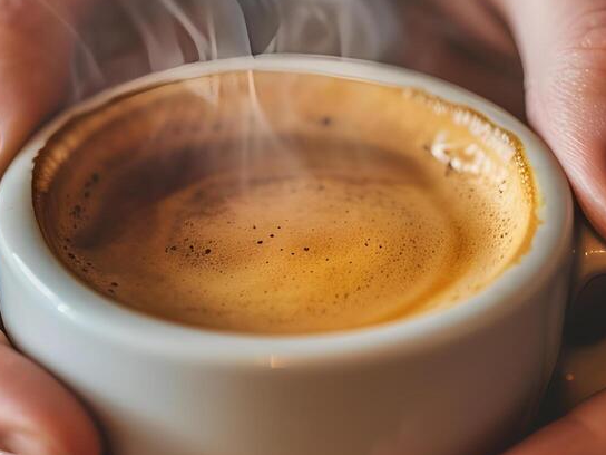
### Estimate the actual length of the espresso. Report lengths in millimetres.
85mm.

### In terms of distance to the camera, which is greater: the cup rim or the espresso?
The espresso.

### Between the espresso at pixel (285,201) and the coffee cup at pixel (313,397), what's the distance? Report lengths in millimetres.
71mm.

